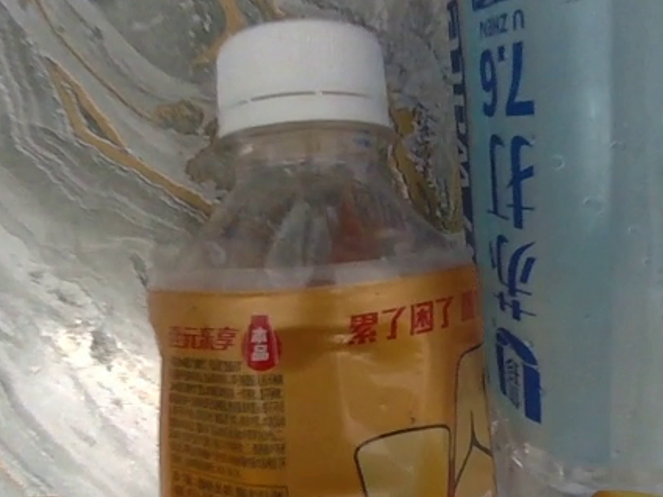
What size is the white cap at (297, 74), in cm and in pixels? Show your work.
Real size ≈ 2.8 cm
Edges: (218, 79), (383, 70)
Apparent size = √((383 - 218)² + (79 - 70)²) = 165 px
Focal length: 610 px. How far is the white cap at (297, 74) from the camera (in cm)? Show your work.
Distance from the camera = focal length · real size / apparent size = 610 · 2.8 / 165 = 10.4 cm
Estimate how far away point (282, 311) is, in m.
0.081
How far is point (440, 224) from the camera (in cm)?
13.3
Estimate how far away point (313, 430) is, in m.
0.084
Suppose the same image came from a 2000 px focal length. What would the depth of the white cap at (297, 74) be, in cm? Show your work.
Distance from the camera = focal length · real size / apparent size = 2000 · 2.8 / 165 = 33.9 cm
